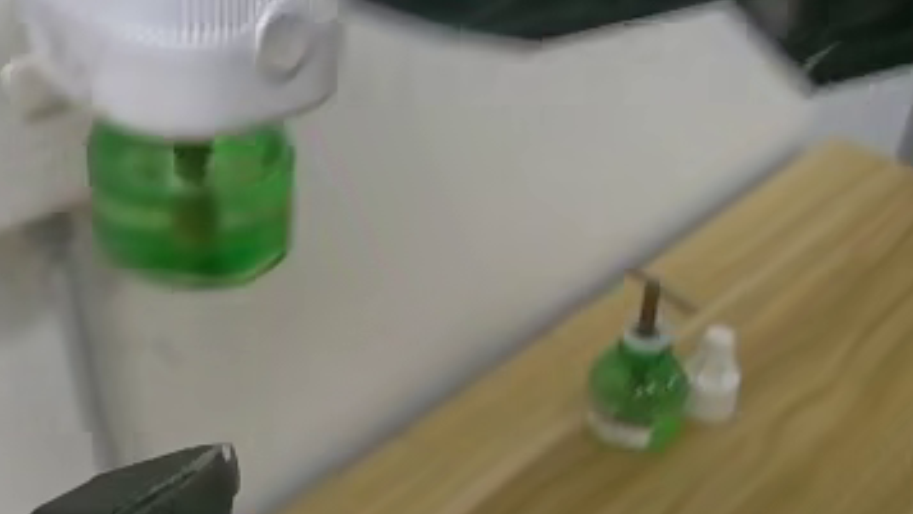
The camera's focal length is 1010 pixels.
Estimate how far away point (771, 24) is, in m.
0.173
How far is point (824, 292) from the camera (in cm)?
51.6
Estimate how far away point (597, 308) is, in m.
0.499
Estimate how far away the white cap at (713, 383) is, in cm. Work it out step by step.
Physical size ≈ 4.2 cm
Endpoints: (713, 326), (713, 423)
Size in pixels = 423 - 326 = 97 px
Depth = focal length × physical size / size in pixels = 1010 × 4.2 / 97 = 43.7 cm
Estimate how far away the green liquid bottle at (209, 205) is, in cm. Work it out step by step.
Physical size ≈ 3.7 cm
Endpoints: (94, 203), (291, 208)
Size in pixels = √((291 - 94)² + (208 - 203)²) = 197 px
Depth = focal length × physical size / size in pixels = 1010 × 3.7 / 197 = 19.0 cm
